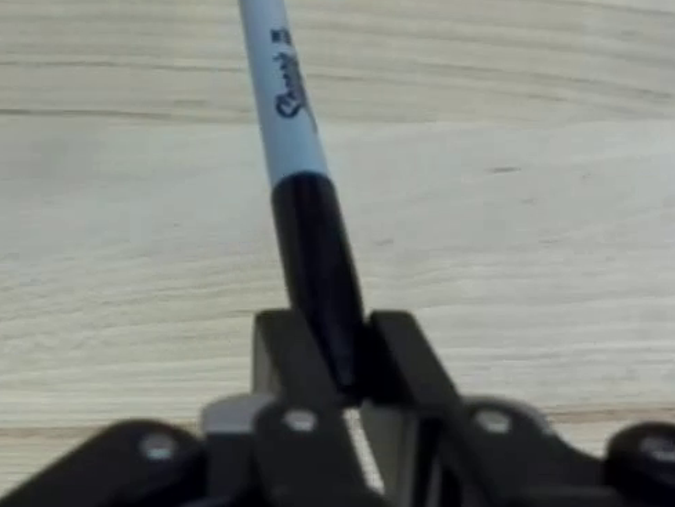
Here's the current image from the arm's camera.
Input: Under 50 centimetres from the camera, the marker at pixel <289, 104>?
Output: yep
Input: Point <224, 362> — depth?
Output: ~33.5 centimetres
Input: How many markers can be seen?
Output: Just one.
Input: What's the range from the camera to point <49, 91>?
Output: ~30.2 centimetres
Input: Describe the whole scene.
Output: A black gripper at the bottom of the view has its jaws around the black end of a light grey Sharpie marker. The marker extends up to the top edge of the photo. Behind it is a pale wooden surface with visible grain, and nothing else is on it.
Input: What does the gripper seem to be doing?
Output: It seems to be gripping a marker by its dark end.
